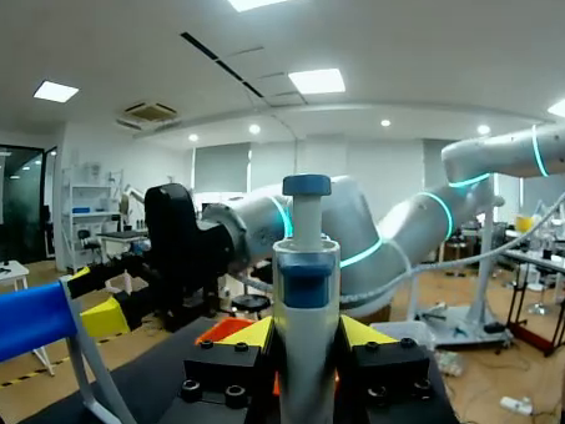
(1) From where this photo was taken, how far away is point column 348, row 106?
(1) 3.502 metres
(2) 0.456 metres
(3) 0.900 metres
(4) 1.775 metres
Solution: 1
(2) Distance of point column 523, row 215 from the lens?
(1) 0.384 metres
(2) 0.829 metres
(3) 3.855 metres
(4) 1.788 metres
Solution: 3
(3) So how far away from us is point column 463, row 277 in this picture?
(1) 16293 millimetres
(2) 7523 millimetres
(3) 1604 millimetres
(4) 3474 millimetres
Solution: 4
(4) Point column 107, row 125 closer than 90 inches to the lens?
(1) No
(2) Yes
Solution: 1
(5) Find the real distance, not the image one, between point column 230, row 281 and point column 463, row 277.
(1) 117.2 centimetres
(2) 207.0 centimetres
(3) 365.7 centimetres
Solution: 3
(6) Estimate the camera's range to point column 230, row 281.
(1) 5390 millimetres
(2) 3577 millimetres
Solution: 2
